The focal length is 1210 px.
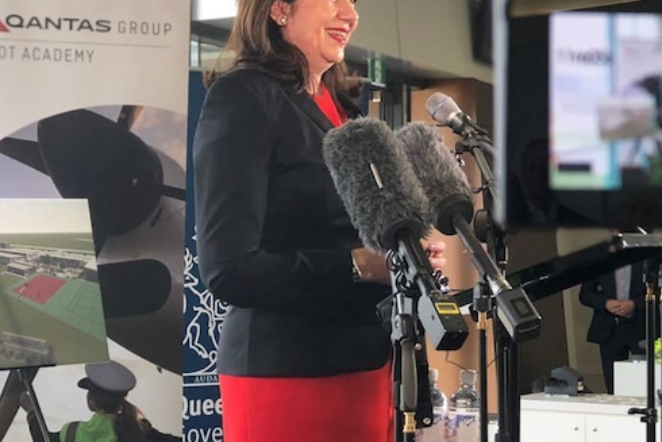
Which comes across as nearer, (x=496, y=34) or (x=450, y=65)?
(x=496, y=34)

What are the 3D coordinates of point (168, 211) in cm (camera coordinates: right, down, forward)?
(-49, -3, 369)

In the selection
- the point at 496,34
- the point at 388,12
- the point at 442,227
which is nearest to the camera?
the point at 496,34

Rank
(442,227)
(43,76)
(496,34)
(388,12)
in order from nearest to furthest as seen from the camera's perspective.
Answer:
1. (496,34)
2. (442,227)
3. (43,76)
4. (388,12)

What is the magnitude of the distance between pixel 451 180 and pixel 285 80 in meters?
0.33

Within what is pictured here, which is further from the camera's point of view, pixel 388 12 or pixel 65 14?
pixel 388 12

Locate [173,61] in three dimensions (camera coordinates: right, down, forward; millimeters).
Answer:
(-482, -489, 3707)

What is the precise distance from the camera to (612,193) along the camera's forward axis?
2.10 ft

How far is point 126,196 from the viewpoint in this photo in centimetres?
364

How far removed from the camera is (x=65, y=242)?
3002mm

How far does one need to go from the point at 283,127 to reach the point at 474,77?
6.04 meters

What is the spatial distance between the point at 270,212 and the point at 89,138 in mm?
1775

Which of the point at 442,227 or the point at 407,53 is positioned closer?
the point at 442,227

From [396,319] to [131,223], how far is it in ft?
6.49

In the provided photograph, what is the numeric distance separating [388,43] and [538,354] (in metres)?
3.22

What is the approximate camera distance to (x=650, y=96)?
25.2 inches

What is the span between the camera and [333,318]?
1917mm

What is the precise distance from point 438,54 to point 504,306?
592 centimetres

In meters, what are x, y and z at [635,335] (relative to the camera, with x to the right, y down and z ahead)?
(1.74, 0.66, 6.86)

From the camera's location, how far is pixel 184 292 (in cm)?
409

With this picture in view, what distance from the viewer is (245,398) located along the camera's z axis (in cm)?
192

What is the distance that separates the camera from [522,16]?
63 centimetres

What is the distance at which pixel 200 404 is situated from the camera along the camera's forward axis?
4.48 metres
